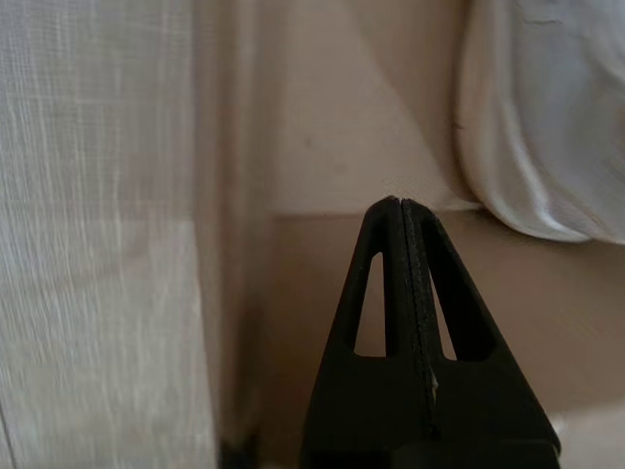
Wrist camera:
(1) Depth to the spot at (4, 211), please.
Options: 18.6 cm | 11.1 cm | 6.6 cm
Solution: 18.6 cm
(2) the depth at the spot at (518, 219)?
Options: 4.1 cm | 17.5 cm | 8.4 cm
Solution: 17.5 cm
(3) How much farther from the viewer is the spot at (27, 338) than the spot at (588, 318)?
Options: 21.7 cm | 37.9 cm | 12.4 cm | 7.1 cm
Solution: 7.1 cm
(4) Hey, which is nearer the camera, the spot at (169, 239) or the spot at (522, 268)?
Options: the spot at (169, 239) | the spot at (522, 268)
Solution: the spot at (522, 268)
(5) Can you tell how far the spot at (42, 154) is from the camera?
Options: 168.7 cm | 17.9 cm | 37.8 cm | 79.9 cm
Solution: 17.9 cm
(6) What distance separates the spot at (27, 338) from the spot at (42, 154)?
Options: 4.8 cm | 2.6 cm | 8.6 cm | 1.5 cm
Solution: 8.6 cm
